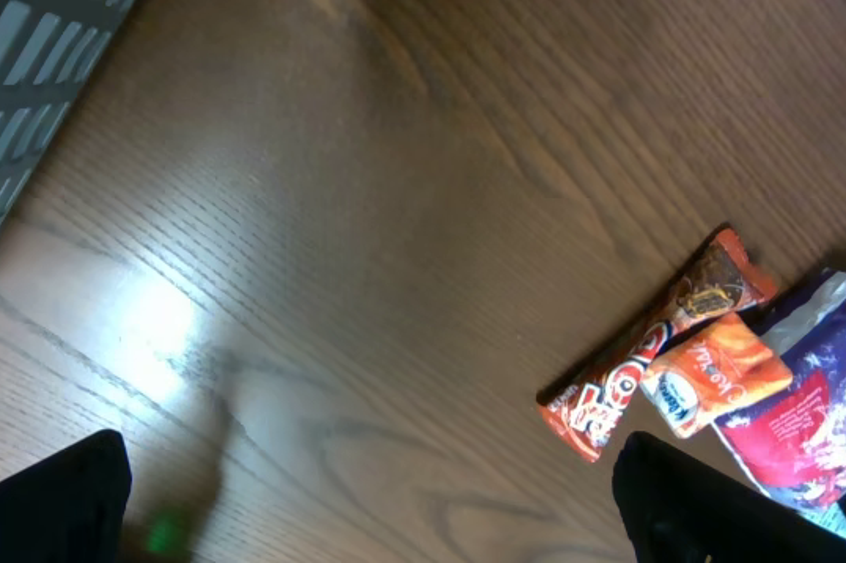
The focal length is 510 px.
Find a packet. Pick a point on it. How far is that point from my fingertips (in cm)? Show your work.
Where the fingertips would meet: pixel (364, 461), depth ≈ 9.5 cm
Packet: pixel (720, 287), depth ≈ 32.3 cm
Ahead = object depth - fingertip depth = 32.3 - 9.5 = 22.8 cm
Right of the fingertips ≈ 22.5 cm
Down from the fingertips ≈ -3.0 cm
Total distance = √(ahead² + right² + down²) = √(22.8² + 22.5² + (-3.0)²) = 32.2 cm
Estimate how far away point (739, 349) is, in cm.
31.4
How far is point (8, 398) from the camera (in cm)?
31.7
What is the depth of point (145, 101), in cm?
27.6
